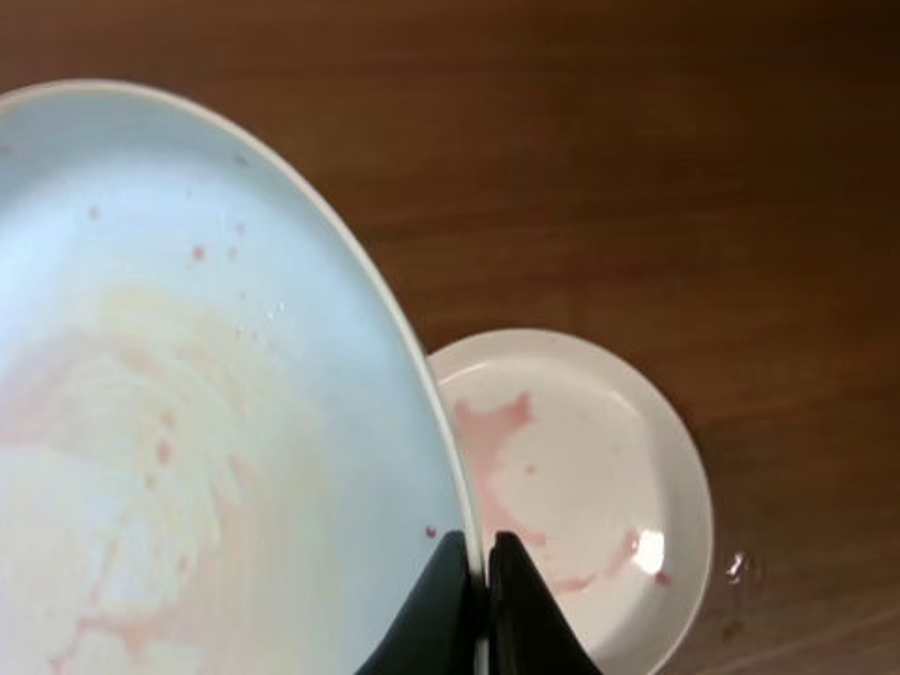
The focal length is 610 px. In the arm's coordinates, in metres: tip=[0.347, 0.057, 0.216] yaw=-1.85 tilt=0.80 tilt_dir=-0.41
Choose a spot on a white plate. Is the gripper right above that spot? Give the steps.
White plate: pixel (584, 467)
Spot straight below the gripper: (423, 563)
Error right in the image ≈ 0.084 m
Error up in the image ≈ 0.048 m
Image right, in the arm's axes = (cos(yaw), sin(yaw)) = (cos(-1.85), sin(-1.85)) = (-0.276, -0.961)
Image up, in the arm's axes = (-sin(yaw), cos(yaw)) = (0.961, -0.276)
Move = error right × image right + error up × image up = 0.084 × (-0.276, -0.961) + 0.048 × (0.961, -0.276) = (0.023, -0.094) m
Goal = tip + move = (0.347, 0.057) + (0.023, -0.094) = (0.370, -0.037) m
Length of the move = √(0.023² + (-0.094)²) = 0.097 m
Lined up (within 0.02 m)? 0.097 ≥ 0.02, so no
